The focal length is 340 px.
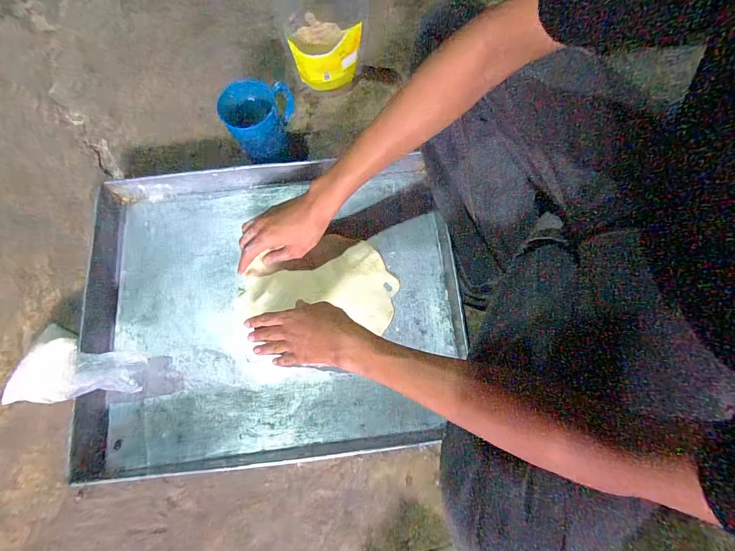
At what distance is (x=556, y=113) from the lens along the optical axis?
368 mm

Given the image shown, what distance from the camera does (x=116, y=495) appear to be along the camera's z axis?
437mm

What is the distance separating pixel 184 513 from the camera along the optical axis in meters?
0.43

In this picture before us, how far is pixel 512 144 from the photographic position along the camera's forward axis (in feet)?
1.37

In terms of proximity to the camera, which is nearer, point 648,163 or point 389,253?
point 648,163

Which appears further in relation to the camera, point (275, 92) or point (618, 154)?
point (275, 92)

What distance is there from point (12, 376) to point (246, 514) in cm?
35.9

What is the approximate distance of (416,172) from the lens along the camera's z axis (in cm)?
56.1

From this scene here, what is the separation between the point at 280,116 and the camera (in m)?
0.54

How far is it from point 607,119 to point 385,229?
0.31m

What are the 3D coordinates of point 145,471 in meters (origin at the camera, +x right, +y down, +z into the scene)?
(-0.285, 0.250, 0.437)

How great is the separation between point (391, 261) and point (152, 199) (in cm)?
39.3

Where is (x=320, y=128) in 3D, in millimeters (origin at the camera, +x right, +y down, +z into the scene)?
(-81, -257, 596)

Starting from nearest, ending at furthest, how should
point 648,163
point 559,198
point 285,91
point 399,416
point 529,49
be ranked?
point 529,49
point 648,163
point 559,198
point 399,416
point 285,91

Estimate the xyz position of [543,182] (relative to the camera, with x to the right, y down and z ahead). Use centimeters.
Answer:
(21.1, -11.2, 41.1)

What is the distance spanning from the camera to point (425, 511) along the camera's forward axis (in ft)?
1.43

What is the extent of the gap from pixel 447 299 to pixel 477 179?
176 mm

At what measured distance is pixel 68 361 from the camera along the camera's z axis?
16.75 inches

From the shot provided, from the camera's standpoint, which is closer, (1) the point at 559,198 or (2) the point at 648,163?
(2) the point at 648,163

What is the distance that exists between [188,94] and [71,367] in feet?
1.59

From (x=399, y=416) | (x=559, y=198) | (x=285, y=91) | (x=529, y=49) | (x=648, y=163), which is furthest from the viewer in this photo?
(x=285, y=91)

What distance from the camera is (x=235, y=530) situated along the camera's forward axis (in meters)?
0.43

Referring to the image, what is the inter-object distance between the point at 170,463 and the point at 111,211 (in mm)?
385
